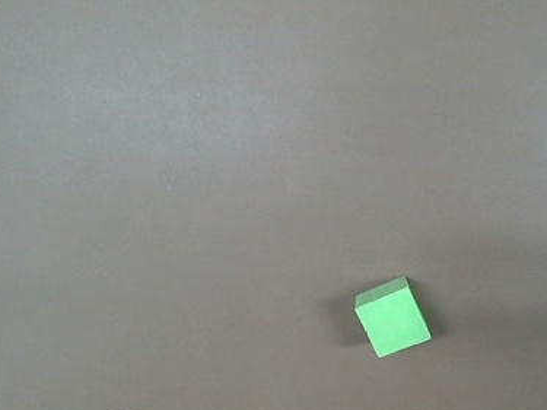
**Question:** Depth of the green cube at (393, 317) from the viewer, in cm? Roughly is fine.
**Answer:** 57 cm

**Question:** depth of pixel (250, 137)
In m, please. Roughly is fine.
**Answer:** 0.63 m

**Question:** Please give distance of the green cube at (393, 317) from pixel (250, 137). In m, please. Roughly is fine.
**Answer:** 0.25 m

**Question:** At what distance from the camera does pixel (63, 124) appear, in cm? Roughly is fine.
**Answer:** 66 cm

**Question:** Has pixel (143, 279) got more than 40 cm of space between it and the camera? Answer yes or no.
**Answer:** yes

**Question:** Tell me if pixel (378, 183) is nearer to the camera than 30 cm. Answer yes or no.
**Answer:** no

